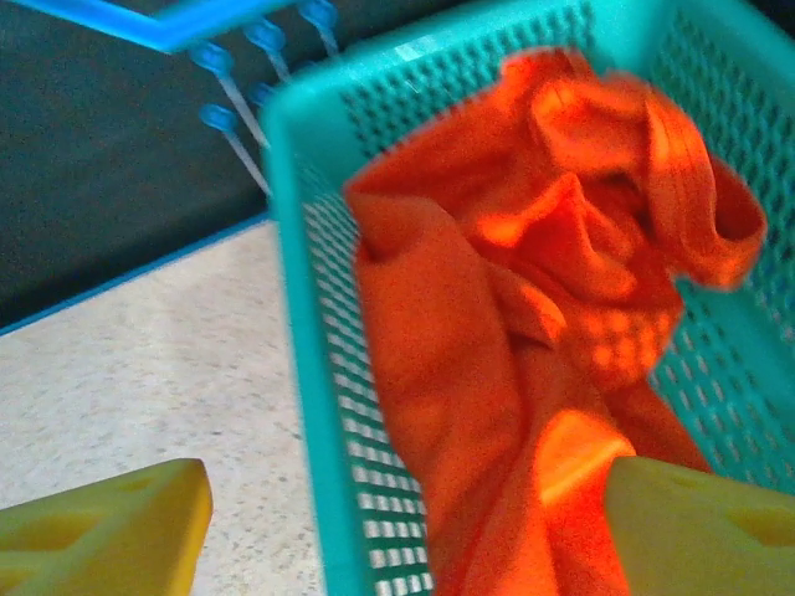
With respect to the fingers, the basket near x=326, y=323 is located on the left.
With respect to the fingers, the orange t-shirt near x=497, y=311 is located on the right.
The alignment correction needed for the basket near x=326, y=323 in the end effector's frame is 0.04 metres left and 0.04 metres down.
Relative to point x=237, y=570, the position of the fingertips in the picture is higher.
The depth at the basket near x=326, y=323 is 0.22 metres.
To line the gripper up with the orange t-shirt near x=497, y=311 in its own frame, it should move 0.04 metres right and 0.02 metres down.
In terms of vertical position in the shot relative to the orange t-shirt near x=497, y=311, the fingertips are further down.
